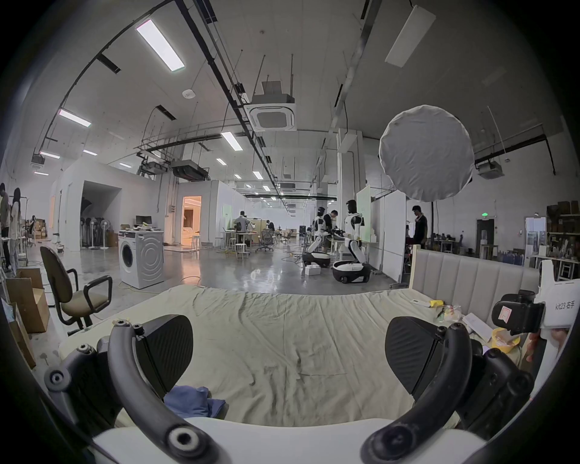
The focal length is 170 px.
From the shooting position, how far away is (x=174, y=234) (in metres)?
6.54

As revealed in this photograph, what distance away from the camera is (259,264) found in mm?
4518

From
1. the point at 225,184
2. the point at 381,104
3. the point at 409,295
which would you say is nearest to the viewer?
the point at 409,295

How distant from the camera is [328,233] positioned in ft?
13.22

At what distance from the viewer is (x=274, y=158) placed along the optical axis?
8.04m

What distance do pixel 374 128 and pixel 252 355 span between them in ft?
24.36

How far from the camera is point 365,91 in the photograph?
361.7cm

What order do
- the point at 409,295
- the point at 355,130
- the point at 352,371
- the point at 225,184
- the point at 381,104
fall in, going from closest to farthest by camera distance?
the point at 352,371, the point at 409,295, the point at 381,104, the point at 355,130, the point at 225,184

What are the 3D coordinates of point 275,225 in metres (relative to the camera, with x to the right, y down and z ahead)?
(-0.624, -0.315, 7.411)

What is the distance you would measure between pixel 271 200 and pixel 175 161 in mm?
4788

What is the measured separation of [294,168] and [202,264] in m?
6.12

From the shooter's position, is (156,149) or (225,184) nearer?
(156,149)

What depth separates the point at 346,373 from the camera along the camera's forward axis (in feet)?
1.42

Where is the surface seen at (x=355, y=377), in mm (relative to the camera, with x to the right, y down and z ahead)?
(213, 478, 408)

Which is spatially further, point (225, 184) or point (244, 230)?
point (225, 184)

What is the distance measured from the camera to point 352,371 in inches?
17.41

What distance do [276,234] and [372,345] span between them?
21.793ft

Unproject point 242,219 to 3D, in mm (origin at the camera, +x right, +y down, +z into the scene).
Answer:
(-1827, -499, 6425)

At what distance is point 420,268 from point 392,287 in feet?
5.64

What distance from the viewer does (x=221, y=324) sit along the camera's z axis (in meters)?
0.71

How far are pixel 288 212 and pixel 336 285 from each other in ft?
16.39

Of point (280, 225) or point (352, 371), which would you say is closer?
point (352, 371)

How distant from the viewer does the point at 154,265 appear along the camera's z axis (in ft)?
6.81
